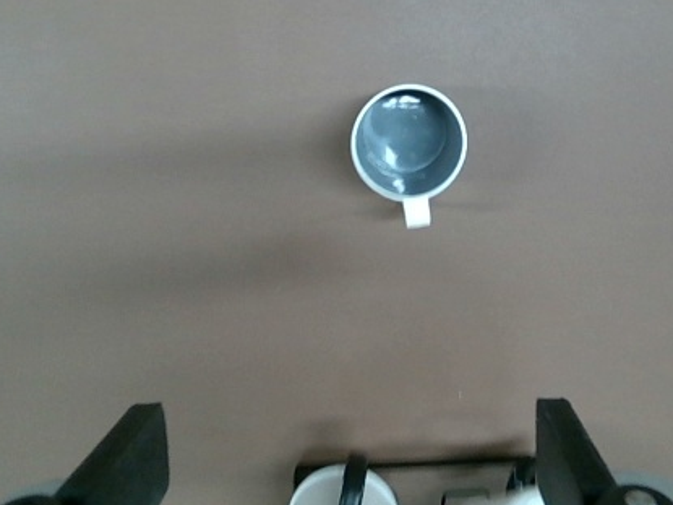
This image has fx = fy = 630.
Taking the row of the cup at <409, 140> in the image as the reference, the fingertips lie below it.
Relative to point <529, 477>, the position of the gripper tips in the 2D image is higher.
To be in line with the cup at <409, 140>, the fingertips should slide 28mm to the right.
